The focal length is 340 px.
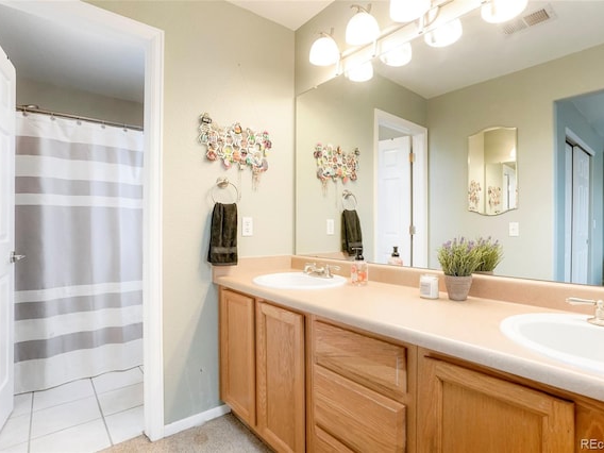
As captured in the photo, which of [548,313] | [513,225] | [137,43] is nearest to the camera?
[548,313]

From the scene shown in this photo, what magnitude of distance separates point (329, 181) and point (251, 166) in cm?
50

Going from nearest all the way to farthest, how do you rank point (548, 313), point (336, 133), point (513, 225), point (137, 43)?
point (548, 313) < point (513, 225) < point (137, 43) < point (336, 133)

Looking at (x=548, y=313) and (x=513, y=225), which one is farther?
(x=513, y=225)

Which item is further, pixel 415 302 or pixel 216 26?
pixel 216 26

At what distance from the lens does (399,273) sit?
1.65m

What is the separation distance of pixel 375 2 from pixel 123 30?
50.7 inches

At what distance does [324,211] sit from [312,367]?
1074 mm

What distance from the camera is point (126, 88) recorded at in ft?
9.70

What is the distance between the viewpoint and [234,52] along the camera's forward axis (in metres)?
2.03

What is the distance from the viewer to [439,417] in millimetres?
900

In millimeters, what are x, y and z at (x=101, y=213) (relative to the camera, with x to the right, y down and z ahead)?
(-1521, -101, 2583)

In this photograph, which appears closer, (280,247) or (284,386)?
(284,386)

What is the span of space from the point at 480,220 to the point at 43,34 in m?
2.78

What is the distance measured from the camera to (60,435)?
181cm

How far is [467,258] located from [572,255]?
34 cm

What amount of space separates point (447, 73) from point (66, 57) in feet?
8.48

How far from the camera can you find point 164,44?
1777 millimetres

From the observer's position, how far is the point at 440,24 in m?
1.49

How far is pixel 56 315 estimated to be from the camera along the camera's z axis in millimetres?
2420

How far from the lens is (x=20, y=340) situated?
7.55 feet

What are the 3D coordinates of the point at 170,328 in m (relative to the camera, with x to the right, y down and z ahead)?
(-0.70, 0.54, 1.81)

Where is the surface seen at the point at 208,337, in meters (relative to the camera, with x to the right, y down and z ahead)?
(-0.53, 0.64, 1.94)
